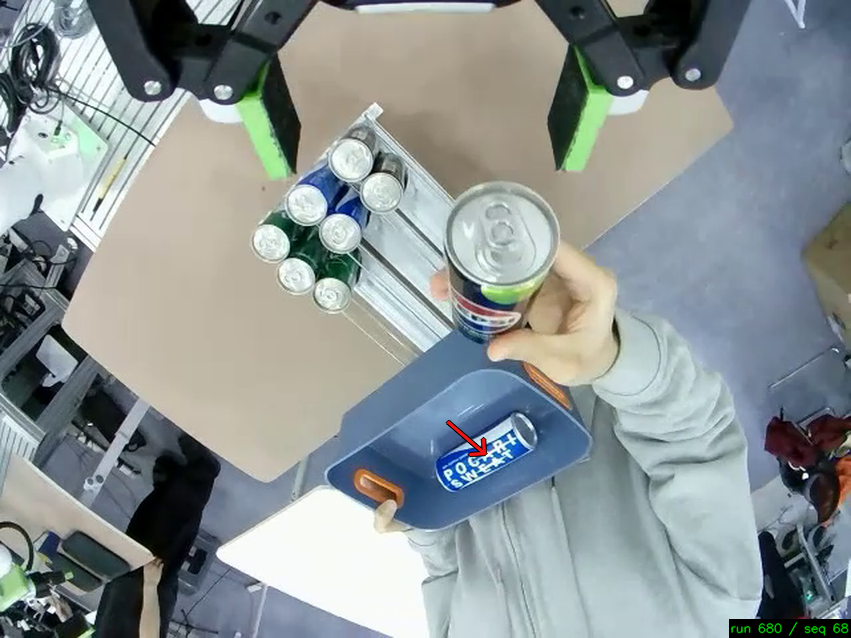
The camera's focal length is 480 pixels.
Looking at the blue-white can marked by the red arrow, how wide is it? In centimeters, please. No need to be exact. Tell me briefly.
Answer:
The blue-white can marked by the red arrow measures 5cm across.
